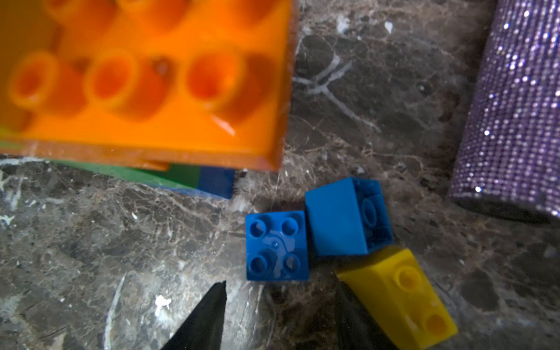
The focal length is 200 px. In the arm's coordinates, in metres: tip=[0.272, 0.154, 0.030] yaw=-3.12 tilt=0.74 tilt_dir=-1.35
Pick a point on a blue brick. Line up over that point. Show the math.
Blue brick: at (276, 245)
Where the gripper would land: (284, 282)
Gap right in the image ~ -0.001 m
Gap up in the image ~ 0.021 m
Image right, in the arm's axes = (cos(yaw), sin(yaw)) = (cos(-3.12), sin(-3.12)) = (-1.000, -0.022)
Image up, in the arm's axes = (-sin(yaw), cos(yaw)) = (0.022, -1.000)
Move = gap right * image right + gap up * image up = -0.001 * (-1.000, -0.022) + 0.021 * (0.022, -1.000) = (0.001, -0.021) m
Goal = tip + move = (0.272, 0.154) + (0.001, -0.021) = (0.273, 0.133) m
Length of the move = sqrt(0.001**2 + (-0.021)**2) = 0.021 m
Lined up to begin with (within 0.02 m)? 0.021 >= 0.02, so no
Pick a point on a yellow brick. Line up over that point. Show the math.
Yellow brick: at (400, 294)
Where the gripper would land: (284, 282)
Gap right in the image ~ 0.052 m
Gap up in the image ~ 0.004 m
Image right, in the arm's axes = (cos(yaw), sin(yaw)) = (cos(-3.12), sin(-3.12)) = (-1.000, -0.022)
Image up, in the arm's axes = (-sin(yaw), cos(yaw)) = (0.022, -1.000)
Move = gap right * image right + gap up * image up = 0.052 * (-1.000, -0.022) + 0.004 * (0.022, -1.000) = (-0.052, -0.005) m
Goal = tip + move = (0.272, 0.154) + (-0.052, -0.005) = (0.220, 0.149) m
Length of the move = sqrt((-0.052)**2 + (-0.005)**2) = 0.052 m
Lined up to begin with (within 0.02 m)? 0.052 >= 0.02, so no
